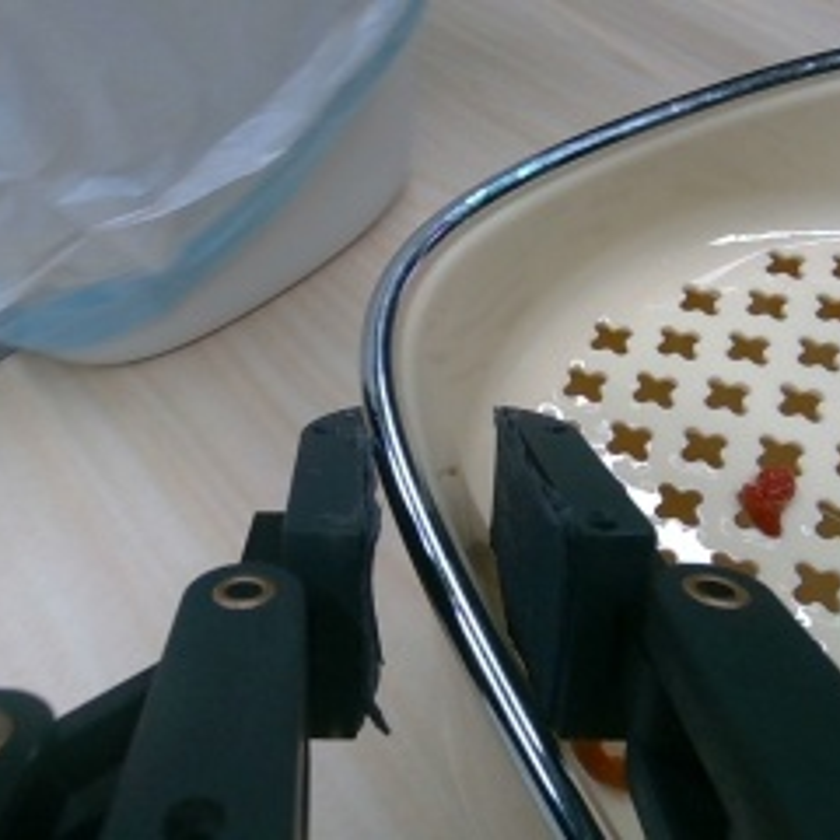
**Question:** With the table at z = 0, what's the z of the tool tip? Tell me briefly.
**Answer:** The drop is 4.3 inches.

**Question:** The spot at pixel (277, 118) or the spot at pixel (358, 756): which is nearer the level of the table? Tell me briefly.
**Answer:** The spot at pixel (358, 756) is lower.

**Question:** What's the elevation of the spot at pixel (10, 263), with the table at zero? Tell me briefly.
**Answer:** It's 2.8 inches up.

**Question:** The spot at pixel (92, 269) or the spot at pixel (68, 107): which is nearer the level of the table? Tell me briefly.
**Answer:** The spot at pixel (92, 269) is lower.

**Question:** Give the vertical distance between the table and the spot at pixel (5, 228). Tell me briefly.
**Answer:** It's 3.3 inches up.

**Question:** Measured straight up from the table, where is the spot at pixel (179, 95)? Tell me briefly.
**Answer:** It's 4.1 inches up.

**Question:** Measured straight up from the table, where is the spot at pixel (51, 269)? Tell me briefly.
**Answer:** Its height is 2.6 inches.

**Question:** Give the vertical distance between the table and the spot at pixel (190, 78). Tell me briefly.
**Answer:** It's 4.2 inches up.

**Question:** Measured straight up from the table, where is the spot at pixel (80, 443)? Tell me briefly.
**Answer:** It's 0.0 inches up.

